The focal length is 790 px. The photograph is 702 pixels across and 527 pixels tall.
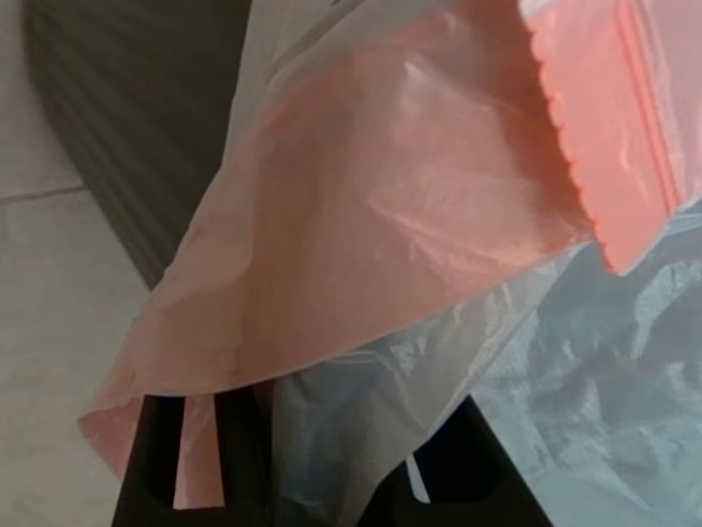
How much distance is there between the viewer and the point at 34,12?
313 millimetres

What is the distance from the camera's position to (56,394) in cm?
38.5

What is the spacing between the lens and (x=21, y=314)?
359 mm

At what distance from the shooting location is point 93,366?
0.392 metres

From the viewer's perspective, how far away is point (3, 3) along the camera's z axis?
1.025 feet

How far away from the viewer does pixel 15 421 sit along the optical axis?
0.376 metres

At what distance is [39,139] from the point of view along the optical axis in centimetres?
33.8
